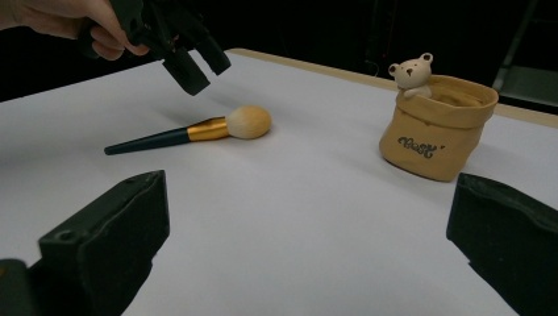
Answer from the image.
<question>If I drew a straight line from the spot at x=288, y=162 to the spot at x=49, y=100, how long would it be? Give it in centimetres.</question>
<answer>Around 42.8 cm, point to point.</answer>
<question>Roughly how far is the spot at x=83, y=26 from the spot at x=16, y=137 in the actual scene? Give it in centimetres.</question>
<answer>19.6 cm or so.</answer>
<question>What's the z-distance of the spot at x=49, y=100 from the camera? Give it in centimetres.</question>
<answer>46.1 cm, roughly.</answer>
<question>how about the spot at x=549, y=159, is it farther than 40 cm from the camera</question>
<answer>No.</answer>
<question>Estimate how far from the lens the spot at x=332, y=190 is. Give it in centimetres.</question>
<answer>It's about 26.0 cm away.</answer>
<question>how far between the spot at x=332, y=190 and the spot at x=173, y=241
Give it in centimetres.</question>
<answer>Around 14.1 cm.</answer>
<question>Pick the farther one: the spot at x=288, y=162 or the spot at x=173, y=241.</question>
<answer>The farther one is the spot at x=288, y=162.</answer>
